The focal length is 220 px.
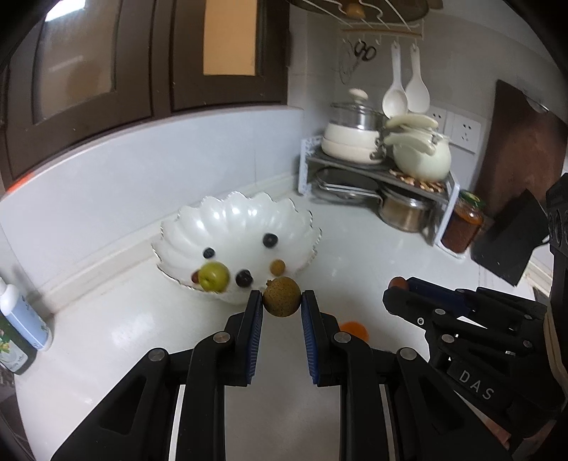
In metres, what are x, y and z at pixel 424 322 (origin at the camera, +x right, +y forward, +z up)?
(0.082, 0.101, -0.047)

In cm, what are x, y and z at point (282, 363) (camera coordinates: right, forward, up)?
(0.1, 24.4, -15.5)

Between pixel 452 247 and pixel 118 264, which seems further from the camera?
pixel 452 247

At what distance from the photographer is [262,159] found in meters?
0.533

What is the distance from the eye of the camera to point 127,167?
0.299 metres

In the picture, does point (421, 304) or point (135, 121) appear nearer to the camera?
point (421, 304)

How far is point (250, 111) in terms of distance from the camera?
43.6cm

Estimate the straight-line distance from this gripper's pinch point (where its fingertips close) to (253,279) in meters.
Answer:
0.224

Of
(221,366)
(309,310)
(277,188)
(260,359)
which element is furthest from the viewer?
(277,188)

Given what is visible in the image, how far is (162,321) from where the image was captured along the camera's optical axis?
281 mm

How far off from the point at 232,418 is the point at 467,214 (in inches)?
22.62

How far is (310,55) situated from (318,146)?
0.291 m

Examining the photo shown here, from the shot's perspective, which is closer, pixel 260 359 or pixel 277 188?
pixel 260 359

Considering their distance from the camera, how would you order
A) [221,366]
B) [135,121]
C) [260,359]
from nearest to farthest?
[221,366], [260,359], [135,121]

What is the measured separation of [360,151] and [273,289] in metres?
0.460

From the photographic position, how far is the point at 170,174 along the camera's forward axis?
37.3cm

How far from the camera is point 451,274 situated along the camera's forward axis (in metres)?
0.366

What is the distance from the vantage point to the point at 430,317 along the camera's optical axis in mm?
97

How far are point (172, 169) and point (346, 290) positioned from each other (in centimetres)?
38.9

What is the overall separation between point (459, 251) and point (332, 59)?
0.675 meters

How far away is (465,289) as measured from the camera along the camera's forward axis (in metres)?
0.113

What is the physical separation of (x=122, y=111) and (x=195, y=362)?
0.459 meters

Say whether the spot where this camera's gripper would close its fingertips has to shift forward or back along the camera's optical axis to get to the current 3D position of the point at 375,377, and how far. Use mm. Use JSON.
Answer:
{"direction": "back", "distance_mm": 75}

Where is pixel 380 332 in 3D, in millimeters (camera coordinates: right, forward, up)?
(145, 276, -134)

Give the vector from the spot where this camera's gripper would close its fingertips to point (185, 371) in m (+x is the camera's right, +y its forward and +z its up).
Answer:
(-0.035, -0.067, -0.013)

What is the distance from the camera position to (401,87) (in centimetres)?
38.1

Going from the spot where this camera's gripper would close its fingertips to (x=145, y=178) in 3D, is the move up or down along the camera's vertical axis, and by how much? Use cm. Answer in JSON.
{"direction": "up", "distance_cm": 15.1}
